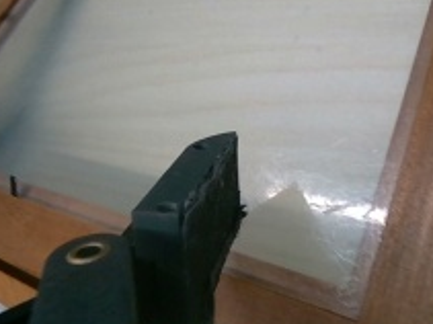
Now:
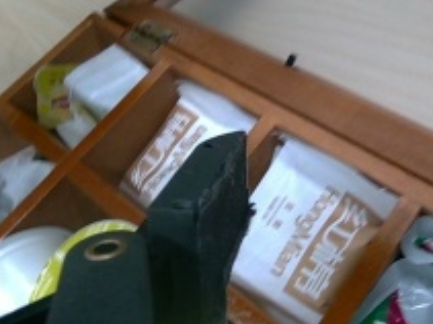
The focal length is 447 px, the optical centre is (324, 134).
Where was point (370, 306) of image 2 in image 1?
out of view
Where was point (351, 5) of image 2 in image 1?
[142, 41]
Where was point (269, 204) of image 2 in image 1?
out of view
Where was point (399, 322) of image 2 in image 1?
out of view
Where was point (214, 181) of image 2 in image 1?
on the gripper
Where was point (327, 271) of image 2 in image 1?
out of view
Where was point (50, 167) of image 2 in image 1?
out of view
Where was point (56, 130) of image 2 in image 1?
out of view
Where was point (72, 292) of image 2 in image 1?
on the gripper
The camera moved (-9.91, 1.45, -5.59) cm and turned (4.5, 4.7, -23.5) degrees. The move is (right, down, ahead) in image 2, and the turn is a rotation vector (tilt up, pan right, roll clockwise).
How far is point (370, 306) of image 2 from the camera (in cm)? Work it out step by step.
Same point in image 1: out of view, so can't triangulate
Depth by eye: about 13.6 cm
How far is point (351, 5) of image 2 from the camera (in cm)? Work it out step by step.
Same point in image 1: (142, 41)
Lens distortion: small
With the camera's turn undone = (142, 41) rotated by (-4.5, -4.7, 23.5) degrees = (149, 1)
Parallax in x = 149 - 351 = -202 px
Pixels from centre = 149 - 324 = -175 px
Depth = (focal length * move right - pixels from centre * move ahead) / parallax = (447 * (-9.91) - (-175) * (-5.59)) / (-202) = (-4429.77 - 978.25) / (-202) = -5408.02 / (-202) = 26.8 cm
